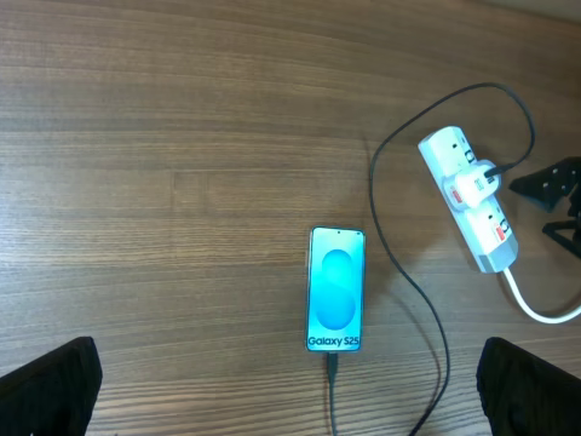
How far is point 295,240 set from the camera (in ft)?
1.541

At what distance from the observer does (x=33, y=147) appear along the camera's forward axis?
400mm

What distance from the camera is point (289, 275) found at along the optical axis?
1.518 feet

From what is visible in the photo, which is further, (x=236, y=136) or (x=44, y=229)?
(x=236, y=136)

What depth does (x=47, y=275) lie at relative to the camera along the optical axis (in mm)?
391

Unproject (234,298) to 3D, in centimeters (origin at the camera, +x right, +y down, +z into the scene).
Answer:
(-6.3, 9.0, 44.1)

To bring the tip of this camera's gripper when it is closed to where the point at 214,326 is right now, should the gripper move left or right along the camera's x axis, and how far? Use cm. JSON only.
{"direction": "left", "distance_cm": 8.3}

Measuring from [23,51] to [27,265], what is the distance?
223 mm

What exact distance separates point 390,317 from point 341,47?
14.06 inches

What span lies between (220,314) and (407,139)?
332 millimetres

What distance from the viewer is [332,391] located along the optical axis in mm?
461

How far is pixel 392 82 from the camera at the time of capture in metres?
0.536

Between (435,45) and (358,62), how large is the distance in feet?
0.433

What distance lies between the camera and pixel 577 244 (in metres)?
0.459

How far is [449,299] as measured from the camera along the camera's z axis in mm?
523

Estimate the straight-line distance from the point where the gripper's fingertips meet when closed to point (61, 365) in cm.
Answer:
4.9

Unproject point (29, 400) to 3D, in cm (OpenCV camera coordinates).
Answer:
(-4.7, 3.3, 7.1)

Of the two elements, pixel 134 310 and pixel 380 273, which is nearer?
pixel 134 310

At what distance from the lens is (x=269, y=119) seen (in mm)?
477

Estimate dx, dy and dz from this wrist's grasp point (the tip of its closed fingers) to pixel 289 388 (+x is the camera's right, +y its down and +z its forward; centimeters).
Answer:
(0.0, 16.1, 35.3)

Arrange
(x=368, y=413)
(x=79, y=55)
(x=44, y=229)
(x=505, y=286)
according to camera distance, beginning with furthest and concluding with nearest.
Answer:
(x=505, y=286) → (x=368, y=413) → (x=79, y=55) → (x=44, y=229)

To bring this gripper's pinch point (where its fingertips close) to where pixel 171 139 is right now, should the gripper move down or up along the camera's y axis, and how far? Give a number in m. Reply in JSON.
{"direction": "up", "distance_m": 0.121}

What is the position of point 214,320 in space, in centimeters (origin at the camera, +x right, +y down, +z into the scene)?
(-8.3, 11.2, 43.2)

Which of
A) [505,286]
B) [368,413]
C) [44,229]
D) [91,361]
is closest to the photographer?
[91,361]

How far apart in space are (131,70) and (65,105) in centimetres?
7.9

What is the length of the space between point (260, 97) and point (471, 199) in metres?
0.288

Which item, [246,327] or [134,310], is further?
[246,327]
